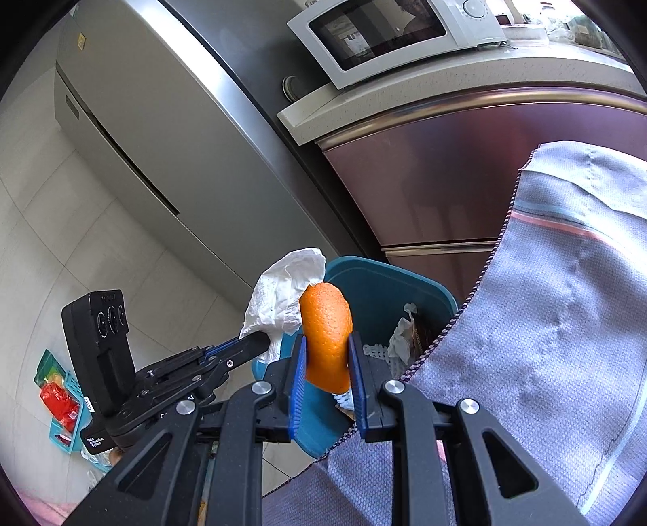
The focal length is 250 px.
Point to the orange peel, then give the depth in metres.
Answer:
[326,336], 0.120 metres

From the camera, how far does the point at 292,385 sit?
8.4 cm

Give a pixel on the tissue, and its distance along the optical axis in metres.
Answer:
[283, 300], 0.183 metres

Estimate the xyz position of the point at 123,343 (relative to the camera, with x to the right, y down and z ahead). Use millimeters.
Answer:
(-166, 52, 149)

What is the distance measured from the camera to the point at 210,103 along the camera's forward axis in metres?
0.33

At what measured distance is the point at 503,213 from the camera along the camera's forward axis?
39.0cm

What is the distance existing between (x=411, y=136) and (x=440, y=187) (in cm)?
12.0

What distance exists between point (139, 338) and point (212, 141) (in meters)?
1.09

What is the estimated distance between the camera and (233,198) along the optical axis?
542 mm

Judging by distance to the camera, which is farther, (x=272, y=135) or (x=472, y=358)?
(x=272, y=135)

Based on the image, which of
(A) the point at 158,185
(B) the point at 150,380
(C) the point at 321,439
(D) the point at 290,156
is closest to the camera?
(B) the point at 150,380

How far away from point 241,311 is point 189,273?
396mm

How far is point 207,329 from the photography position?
1.28m

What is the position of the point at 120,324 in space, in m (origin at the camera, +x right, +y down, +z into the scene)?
(-0.172, 0.037, 0.153)

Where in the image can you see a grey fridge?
(162,134)

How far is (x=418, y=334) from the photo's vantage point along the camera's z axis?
0.25 m

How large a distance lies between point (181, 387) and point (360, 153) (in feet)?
1.52

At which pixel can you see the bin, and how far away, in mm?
(380, 291), 290 mm

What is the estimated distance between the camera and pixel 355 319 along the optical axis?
34.8 cm

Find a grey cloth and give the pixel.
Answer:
(546, 344)

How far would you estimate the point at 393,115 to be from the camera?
1.116 ft

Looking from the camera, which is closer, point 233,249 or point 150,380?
point 150,380
